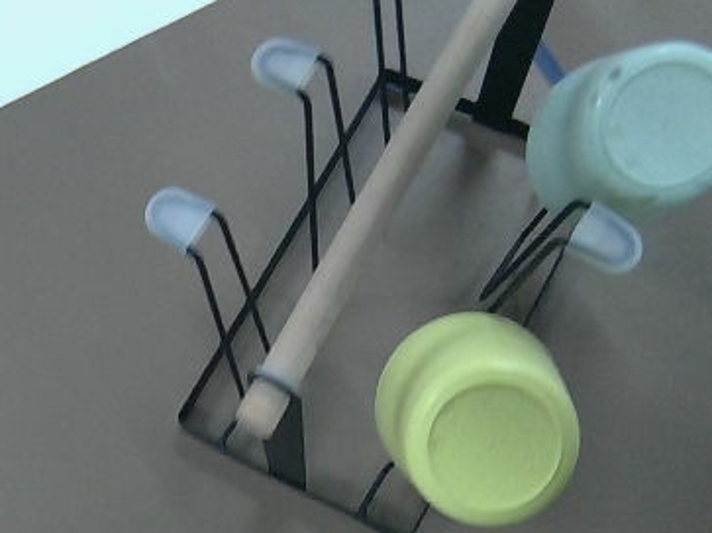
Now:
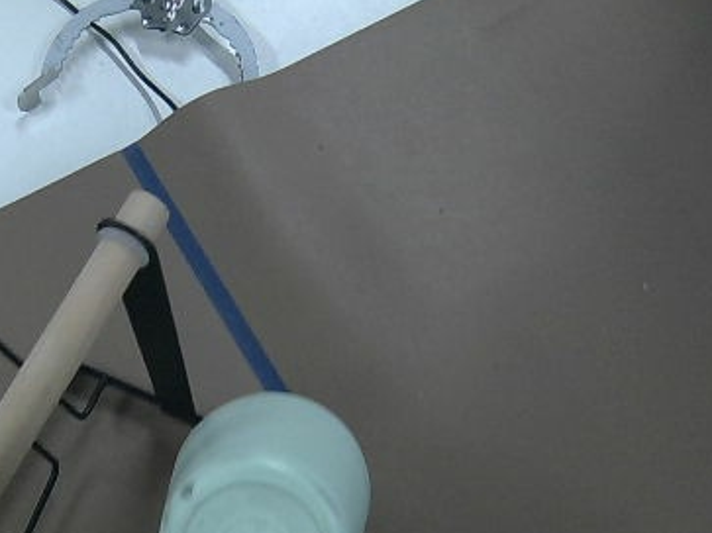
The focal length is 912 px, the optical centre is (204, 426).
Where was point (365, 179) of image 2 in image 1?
out of view
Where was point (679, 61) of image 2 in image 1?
out of view
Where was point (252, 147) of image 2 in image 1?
out of view
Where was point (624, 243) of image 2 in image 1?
out of view
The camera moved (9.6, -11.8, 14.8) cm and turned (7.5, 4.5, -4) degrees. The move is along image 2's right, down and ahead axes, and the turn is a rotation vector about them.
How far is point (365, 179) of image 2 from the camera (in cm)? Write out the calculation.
Match in image 1: out of view, so can't triangulate
Depth ≈ 44.5 cm
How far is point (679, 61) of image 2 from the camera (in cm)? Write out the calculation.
Match in image 1: out of view, so can't triangulate
Depth ≈ 47.2 cm
